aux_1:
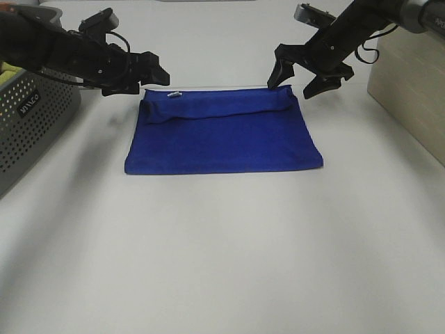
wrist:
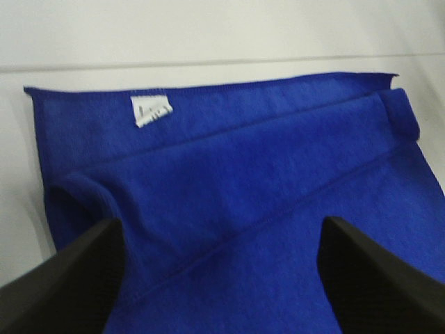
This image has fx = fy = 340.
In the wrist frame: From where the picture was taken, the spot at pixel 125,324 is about 0.176 meters away.
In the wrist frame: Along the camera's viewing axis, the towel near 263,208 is 0.241 meters out.
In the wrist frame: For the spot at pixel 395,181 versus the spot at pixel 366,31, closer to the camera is the spot at pixel 395,181.
